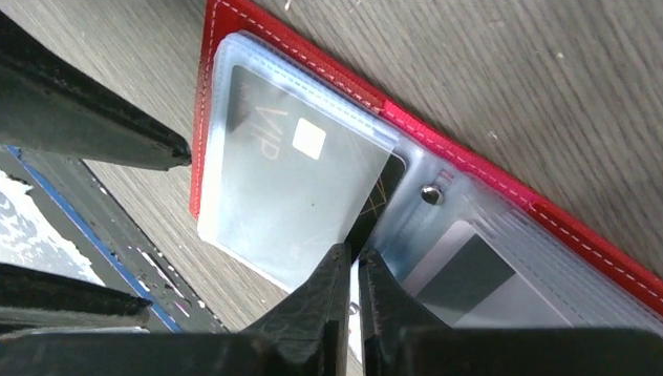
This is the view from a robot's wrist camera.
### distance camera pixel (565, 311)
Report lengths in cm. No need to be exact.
Around 10 cm

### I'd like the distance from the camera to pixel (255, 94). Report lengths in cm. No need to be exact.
Around 13 cm

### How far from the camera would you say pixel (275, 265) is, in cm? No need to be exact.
Around 17 cm

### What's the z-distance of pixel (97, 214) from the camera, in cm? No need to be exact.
Around 27 cm

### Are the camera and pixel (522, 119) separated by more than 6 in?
No

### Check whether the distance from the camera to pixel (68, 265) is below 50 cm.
Yes

